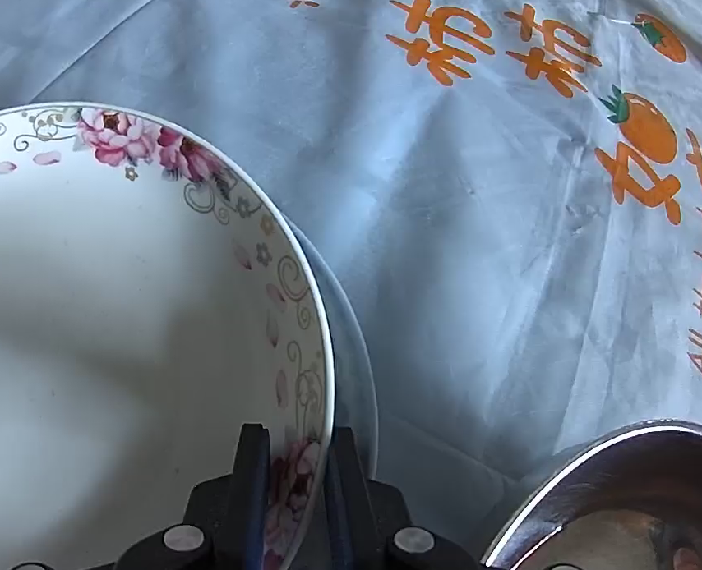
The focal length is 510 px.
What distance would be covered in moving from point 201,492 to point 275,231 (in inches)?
2.74

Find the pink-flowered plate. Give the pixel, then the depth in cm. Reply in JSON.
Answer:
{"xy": [56, 337], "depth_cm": 13.9}

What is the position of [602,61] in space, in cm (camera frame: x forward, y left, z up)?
(27.6, -16.6, 14.5)

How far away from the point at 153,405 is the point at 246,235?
5.8cm

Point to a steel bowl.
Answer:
[654,534]

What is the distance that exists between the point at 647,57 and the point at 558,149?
169 millimetres

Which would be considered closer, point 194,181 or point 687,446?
point 687,446

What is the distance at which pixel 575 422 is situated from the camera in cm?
17.1

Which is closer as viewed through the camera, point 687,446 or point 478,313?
point 687,446

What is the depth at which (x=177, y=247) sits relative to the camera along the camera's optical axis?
0.147 meters

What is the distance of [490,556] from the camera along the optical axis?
0.091 metres

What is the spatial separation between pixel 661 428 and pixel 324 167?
0.500 ft

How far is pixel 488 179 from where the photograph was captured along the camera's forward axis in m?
0.211

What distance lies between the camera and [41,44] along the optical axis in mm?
215

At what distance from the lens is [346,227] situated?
0.188m

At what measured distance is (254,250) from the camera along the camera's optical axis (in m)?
0.138

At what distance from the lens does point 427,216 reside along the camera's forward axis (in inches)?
7.73

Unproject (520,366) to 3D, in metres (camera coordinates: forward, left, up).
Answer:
(0.176, -0.063, -0.029)

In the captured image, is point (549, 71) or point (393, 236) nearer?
point (393, 236)
